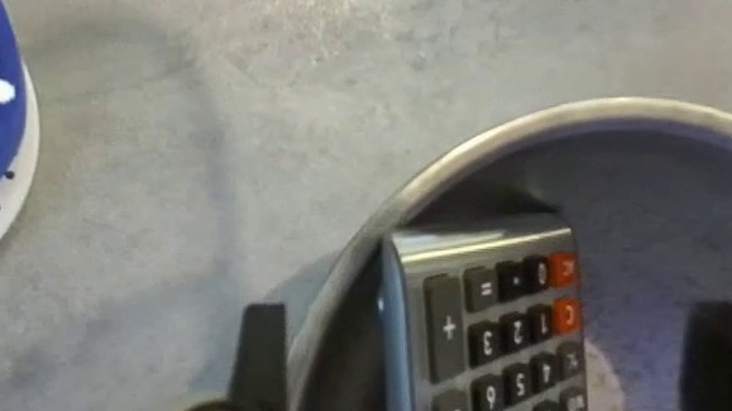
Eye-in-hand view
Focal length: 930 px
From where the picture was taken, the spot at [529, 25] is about 33 cm away.
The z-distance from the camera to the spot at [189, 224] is 29 cm.
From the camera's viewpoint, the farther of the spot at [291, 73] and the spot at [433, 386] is the spot at [291, 73].
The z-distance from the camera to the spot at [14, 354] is 27 cm.
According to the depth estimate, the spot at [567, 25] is 33 cm from the camera.
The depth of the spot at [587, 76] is 33 cm.
